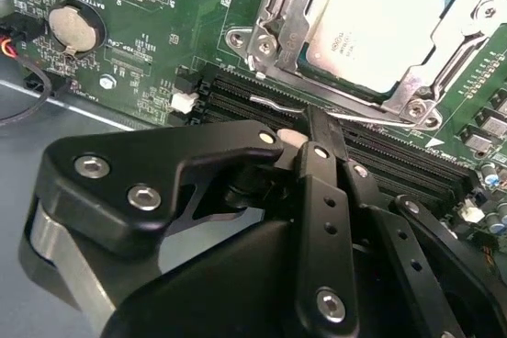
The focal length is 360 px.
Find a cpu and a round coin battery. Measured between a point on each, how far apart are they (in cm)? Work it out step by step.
Cpu: pixel (381, 25), depth ≈ 13.5 cm
Round coin battery: pixel (74, 25), depth ≈ 15.2 cm
Offset in the image plane ≈ 12.5 cm
Depth offset = 15.2 − 13.5 = 1.7 cm
Straight-line distance = √(offset in the image plane² + depth offset²) = √(12.5² + 1.7²) = 12.6 cm
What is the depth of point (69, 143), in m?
0.073
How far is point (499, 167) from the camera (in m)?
0.180
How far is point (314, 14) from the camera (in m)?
0.136
